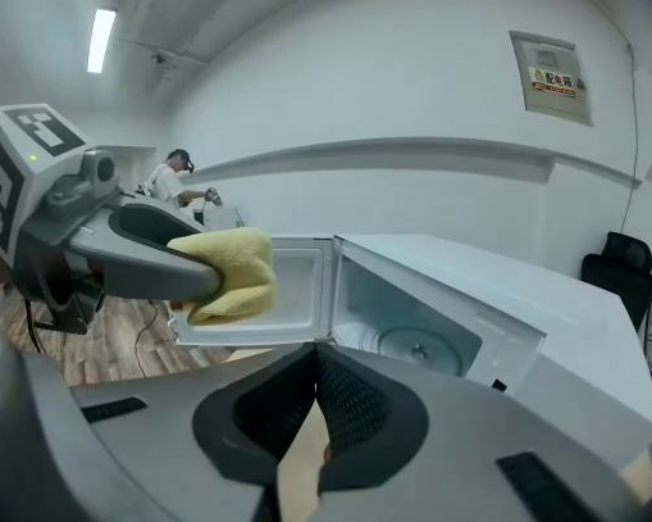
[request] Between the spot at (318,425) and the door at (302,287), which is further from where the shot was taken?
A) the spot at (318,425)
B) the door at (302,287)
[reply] B
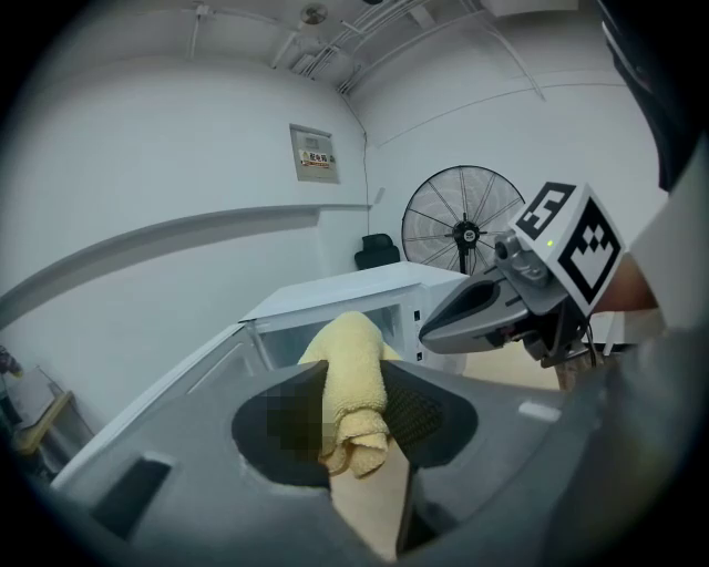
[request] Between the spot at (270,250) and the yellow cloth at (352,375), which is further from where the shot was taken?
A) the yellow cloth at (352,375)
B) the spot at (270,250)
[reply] B
